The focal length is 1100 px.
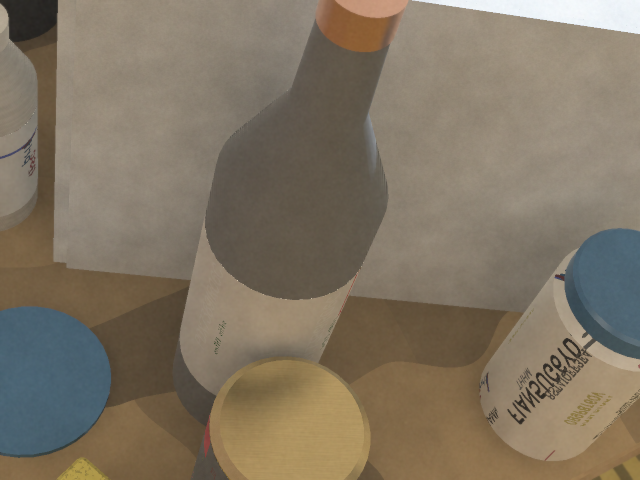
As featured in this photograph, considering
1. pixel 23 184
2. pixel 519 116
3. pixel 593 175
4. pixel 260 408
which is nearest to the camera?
pixel 260 408

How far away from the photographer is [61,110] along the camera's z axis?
20.78 inches

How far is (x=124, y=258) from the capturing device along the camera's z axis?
2.070 ft

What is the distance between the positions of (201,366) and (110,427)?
0.236ft

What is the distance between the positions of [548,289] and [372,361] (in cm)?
13.1

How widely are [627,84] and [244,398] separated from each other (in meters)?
0.229

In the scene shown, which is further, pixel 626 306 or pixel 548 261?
pixel 548 261

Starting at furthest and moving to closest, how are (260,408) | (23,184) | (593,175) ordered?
(23,184), (593,175), (260,408)

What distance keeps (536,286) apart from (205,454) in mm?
255

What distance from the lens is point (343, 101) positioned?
40.7 cm

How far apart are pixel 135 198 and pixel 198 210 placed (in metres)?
0.034

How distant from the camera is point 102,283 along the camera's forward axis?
638 millimetres

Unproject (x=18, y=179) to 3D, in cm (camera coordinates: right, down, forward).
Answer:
(-16.8, -3.4, 61.3)

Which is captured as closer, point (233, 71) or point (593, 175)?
point (233, 71)

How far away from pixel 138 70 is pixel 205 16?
4.7 cm

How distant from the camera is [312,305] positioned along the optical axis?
1.608ft

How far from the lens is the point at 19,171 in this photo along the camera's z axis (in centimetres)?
60.7

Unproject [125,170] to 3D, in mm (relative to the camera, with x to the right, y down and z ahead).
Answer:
(-100, -36, 562)

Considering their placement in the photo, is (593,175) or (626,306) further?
(593,175)

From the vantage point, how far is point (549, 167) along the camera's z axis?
1.853 ft

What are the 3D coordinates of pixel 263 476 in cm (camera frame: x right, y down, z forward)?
(-2.5, 10.3, 47.7)

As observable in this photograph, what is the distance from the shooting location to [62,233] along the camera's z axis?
2.018 ft

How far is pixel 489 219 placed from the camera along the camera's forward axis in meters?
0.603
